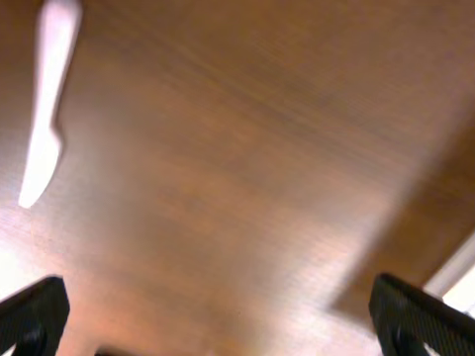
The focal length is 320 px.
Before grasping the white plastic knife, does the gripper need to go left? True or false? true
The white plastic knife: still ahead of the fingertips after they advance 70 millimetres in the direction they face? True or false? true
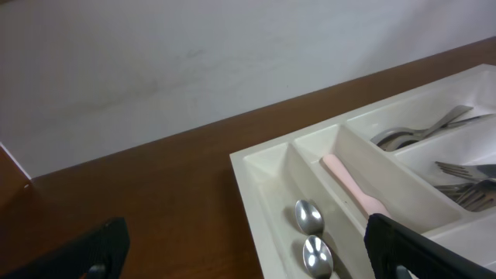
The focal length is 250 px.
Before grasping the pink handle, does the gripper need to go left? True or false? false
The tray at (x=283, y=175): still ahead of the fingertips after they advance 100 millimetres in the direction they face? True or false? true
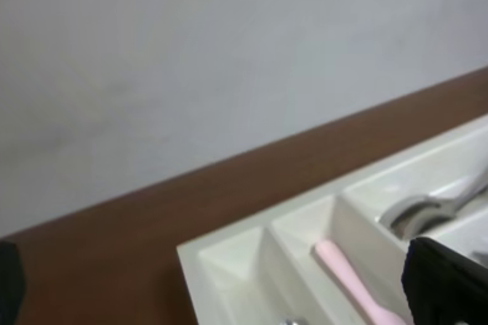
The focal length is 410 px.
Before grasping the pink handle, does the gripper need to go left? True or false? false
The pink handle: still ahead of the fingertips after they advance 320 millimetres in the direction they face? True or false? false
